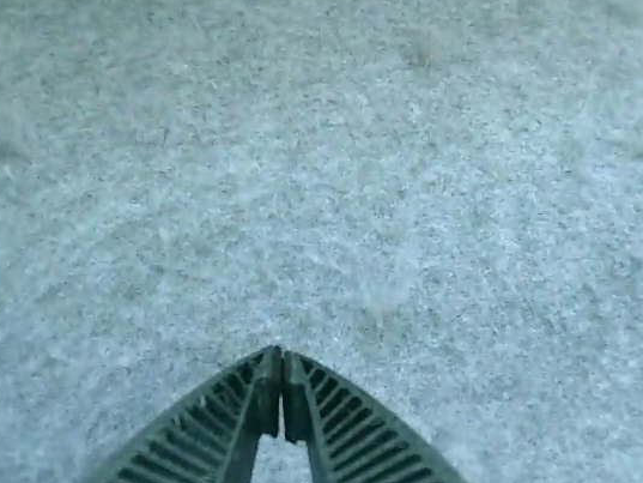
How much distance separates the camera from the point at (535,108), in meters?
0.249

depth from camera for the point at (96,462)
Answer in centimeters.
15.4

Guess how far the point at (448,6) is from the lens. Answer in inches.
11.3

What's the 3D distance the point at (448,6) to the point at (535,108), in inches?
3.1

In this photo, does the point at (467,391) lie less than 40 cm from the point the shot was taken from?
Yes

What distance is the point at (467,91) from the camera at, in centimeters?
25.2

